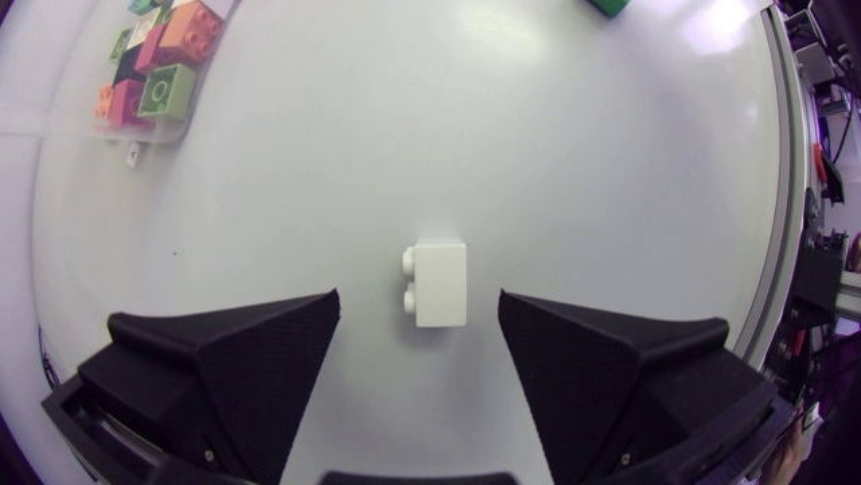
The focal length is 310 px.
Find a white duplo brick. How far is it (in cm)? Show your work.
Position in the image: (437, 282)
Opposite edges: (435, 239), (435, 326)
Span in the image = 326 - 239 = 87 px
True span ~ 3.3 cm
Depth = focal length * true span / span in the image = 310 * 3.3 / 87 = 11.8 cm
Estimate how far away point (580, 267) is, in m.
0.137
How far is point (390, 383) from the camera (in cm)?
14.4
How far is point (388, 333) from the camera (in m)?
0.143
